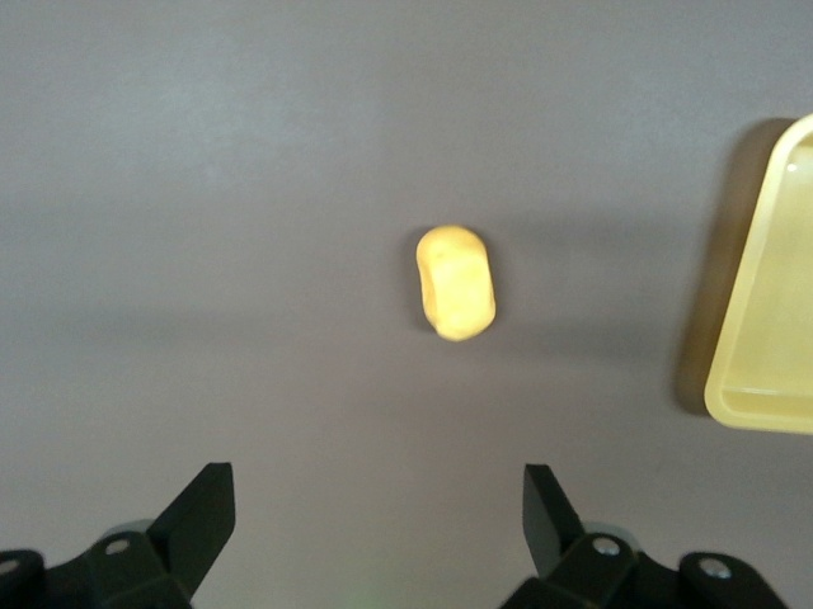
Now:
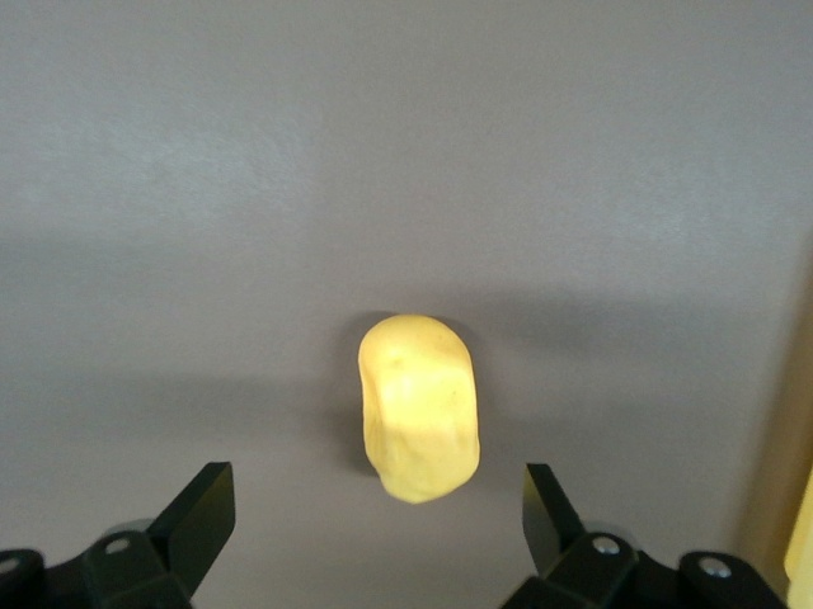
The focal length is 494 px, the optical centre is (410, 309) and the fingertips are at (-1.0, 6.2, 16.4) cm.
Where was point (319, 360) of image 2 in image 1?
[391, 260]
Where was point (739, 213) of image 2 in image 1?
[669, 137]
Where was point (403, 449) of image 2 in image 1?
[446, 306]
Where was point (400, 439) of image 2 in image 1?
[445, 300]
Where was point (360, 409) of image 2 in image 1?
[420, 288]
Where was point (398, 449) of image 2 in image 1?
[443, 306]
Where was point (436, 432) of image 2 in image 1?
[466, 294]
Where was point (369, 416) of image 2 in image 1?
[425, 291]
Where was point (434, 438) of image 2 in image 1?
[465, 298]
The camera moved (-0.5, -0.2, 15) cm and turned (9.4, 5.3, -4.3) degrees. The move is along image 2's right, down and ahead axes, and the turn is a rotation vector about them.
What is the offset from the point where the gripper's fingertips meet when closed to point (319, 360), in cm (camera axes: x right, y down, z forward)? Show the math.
Same point in image 1: (391, 260)
Lens distortion: small
Corrected for the turn = (391, 260) rotated by (-9.4, -5.3, 4.3) degrees = (346, 338)
Parallax in x = 346 − 319 = 27 px
Pixels from centre = 346 − 410 = -64 px
Depth = (focal length × move right − pixels from centre × move ahead) / parallax = (494 × (-0.5) − (-64) × 15) / 27 = (-247 − (-960)) / 27 = 713 / 27 = 26.4 cm
Right of the camera = (x − centre x) × depth / focal length = (319 − 410) × 26.4 / 494 = -4.9 cm
Down from the camera = (y − centre y) × depth / focal length = (360 − 309) × 26.4 / 494 = 2.7 cm
From the fingertips = (right, down, depth) − fingertips = (-4.9, 2.7, 26.4) − (-1.0, 6.2, 16.4) = (-3.9, -3.5, 10.0) cm
Between the fingers? no
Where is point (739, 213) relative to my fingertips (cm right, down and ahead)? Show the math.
Same point in image 1: (669, 137)
Lens distortion: small
Corrected for the turn = (669, 137) rotated by (-9.4, -5.3, 4.3) degrees = (613, 245)
Parallax in x = 613 − 739 = -126 px
Pixels from centre = 613 − 410 = 203 px
Depth = (focal length × move right − pixels from centre × move ahead) / parallax = (494 × (-0.5) − 203 × 15) / (-126) = (-247 − 3045) / (-126) = -3292 / (-126) = 26.1 cm
Right of the camera ≈ 17.6 cm
Down from the camera ≈ -5.1 cm
From the fingertips = (right, down, depth) − fingertips = (17.6, -5.1, 26.1) − (-1.0, 6.2, 16.4) = (18.6, -11.3, 9.7) cm
Between the fingers? no
